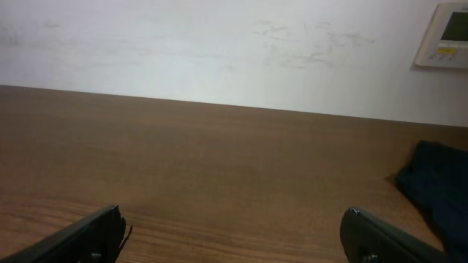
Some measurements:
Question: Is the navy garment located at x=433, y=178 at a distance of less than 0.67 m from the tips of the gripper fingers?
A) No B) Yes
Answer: B) Yes

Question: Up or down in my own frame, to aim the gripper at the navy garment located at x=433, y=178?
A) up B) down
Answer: B) down

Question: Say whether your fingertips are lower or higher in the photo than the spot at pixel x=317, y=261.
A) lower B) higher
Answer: B) higher

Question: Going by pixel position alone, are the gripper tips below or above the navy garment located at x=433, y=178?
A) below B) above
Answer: A) below

